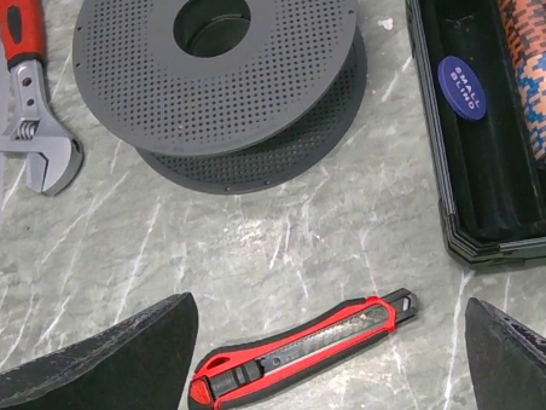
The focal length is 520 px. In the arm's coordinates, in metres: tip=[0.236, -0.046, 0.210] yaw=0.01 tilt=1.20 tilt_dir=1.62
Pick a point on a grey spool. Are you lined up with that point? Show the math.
Grey spool: at (214, 33)
Spot straight below the gripper: (372, 370)
Offset right in the image ≈ -0.110 m
Offset up in the image ≈ 0.234 m
Image right, in the arm's axes = (cos(yaw), sin(yaw)) = (cos(0.01), sin(0.01)) = (1.000, 0.010)
Image up, in the arm's axes = (-sin(yaw), cos(yaw)) = (-0.010, 1.000)
Move = offset right × image right + offset up × image up = -0.110 × (1.000, 0.010) + 0.234 × (-0.010, 1.000) = (-0.112, 0.233) m
Target = tip + move = (0.236, -0.046) + (-0.112, 0.233) = (0.124, 0.187) m
Length of the move = √((-0.112)² + 0.233²) = 0.259 m
Lined up (within 0.02 m)? 0.259 ≥ 0.02, so no
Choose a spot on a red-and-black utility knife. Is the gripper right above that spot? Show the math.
Red-and-black utility knife: at (243, 371)
Spot straight below the gripper: (372, 370)
Offset right in the image ≈ -0.081 m
Offset up in the image ≈ -0.002 m
Image right, in the arm's axes = (cos(yaw), sin(yaw)) = (cos(0.01), sin(0.01)) = (1.000, 0.010)
Image up, in the arm's axes = (-sin(yaw), cos(yaw)) = (-0.010, 1.000)
Move = offset right × image right + offset up × image up = -0.081 × (1.000, 0.010) + (-0.002) × (-0.010, 1.000) = (-0.081, -0.003) m
Target = tip + move = (0.236, -0.046) + (-0.081, -0.003) = (0.155, -0.049) m
Length of the move = √((-0.081)² + (-0.003)²) = 0.081 m
Lined up (within 0.02 m)? 0.081 ≥ 0.02, so no
